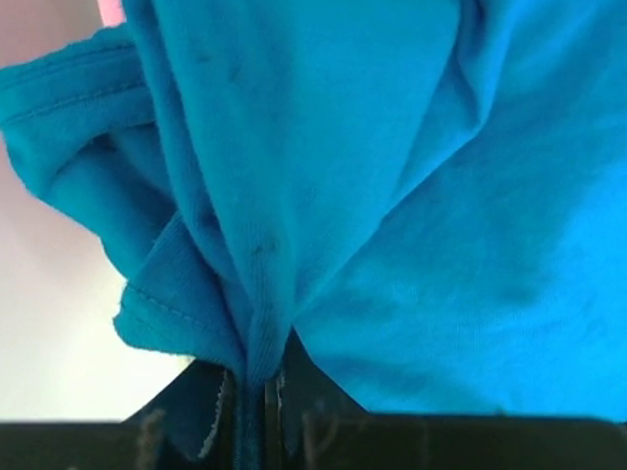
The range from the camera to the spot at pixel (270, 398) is 3.5 inches.
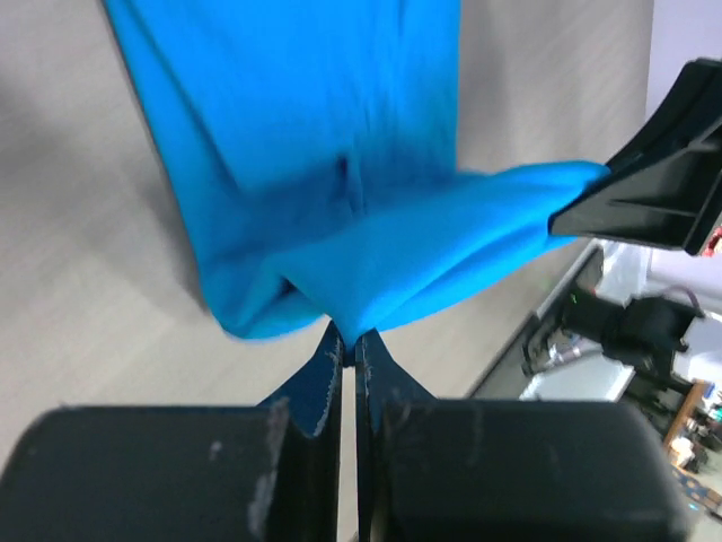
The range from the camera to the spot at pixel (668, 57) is 22.6 inches.
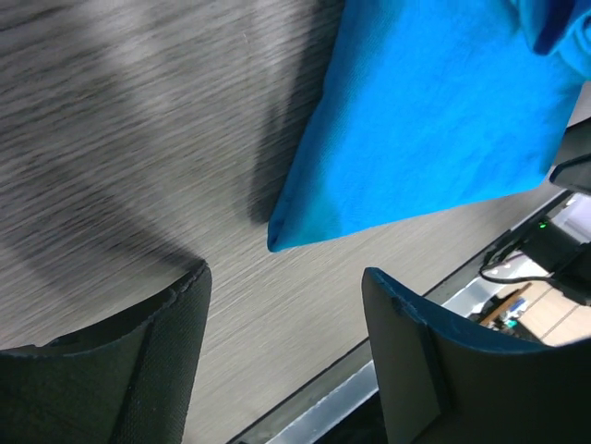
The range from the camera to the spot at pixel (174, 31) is 3.2 inches.
